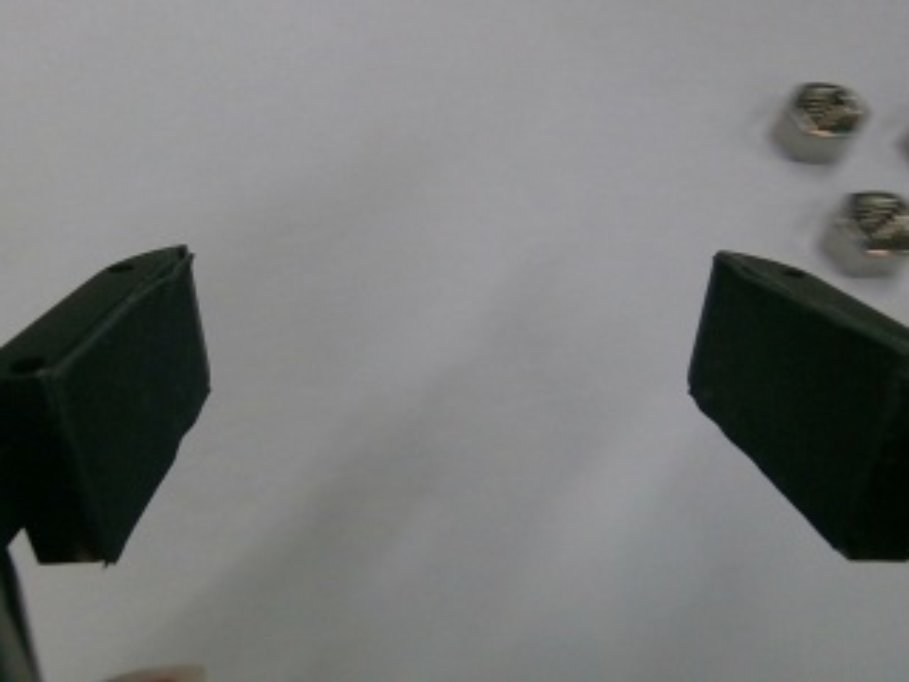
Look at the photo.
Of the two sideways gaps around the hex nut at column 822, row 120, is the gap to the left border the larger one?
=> Yes
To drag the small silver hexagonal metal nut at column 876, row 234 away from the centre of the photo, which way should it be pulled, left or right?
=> Right
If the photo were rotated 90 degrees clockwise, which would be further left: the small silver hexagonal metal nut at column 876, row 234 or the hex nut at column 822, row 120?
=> The small silver hexagonal metal nut
